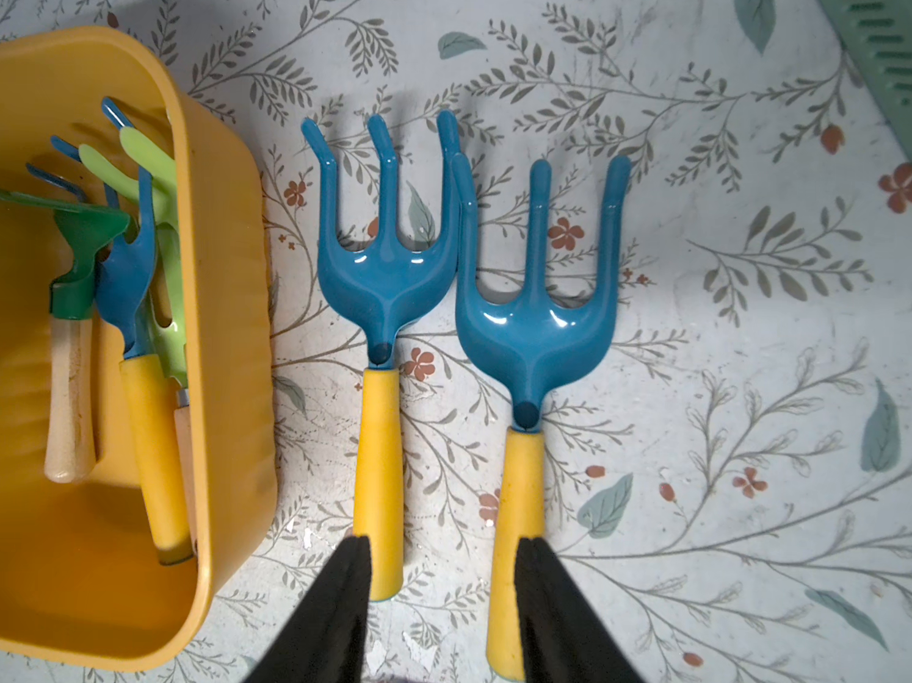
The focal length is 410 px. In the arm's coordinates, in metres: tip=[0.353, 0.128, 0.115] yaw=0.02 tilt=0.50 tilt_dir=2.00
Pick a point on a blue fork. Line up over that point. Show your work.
Blue fork: at (385, 285)
Where the gripper would land: (498, 435)
Gap right in the image ≈ -0.056 m
Gap up in the image ≈ 0.069 m
Image right, in the arm's axes = (cos(yaw), sin(yaw)) = (cos(0.02), sin(0.02)) = (1.000, 0.020)
Image up, in the arm's axes = (-sin(yaw), cos(yaw)) = (-0.020, 1.000)
Move = gap right * image right + gap up * image up = -0.056 * (1.000, 0.020) + 0.069 * (-0.020, 1.000) = (-0.057, 0.068) m
Target = tip + move = (0.353, 0.128) + (-0.057, 0.068) = (0.296, 0.196) m
Distance to move = sqrt((-0.057)^2 + 0.068^2) = 0.089 m
Lined up before moving (within 0.02 m)? 0.089 >= 0.02, so no
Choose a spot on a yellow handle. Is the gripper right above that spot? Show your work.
Yellow handle: at (381, 447)
Where the gripper would land: (498, 435)
Gap right in the image ≈ -0.055 m
Gap up in the image ≈ -0.005 m
Image right, in the arm's axes = (cos(yaw), sin(yaw)) = (cos(0.02), sin(0.02)) = (1.000, 0.020)
Image up, in the arm's axes = (-sin(yaw), cos(yaw)) = (-0.020, 1.000)
Move = gap right * image right + gap up * image up = -0.055 * (1.000, 0.020) + (-0.005) * (-0.020, 1.000) = (-0.055, -0.006) m
Target = tip + move = (0.353, 0.128) + (-0.055, -0.006) = (0.298, 0.122) m
Distance to move = sqrt((-0.055)^2 + (-0.006)^2) = 0.055 m
Lined up (within 0.02 m)? 0.055 >= 0.02, so no
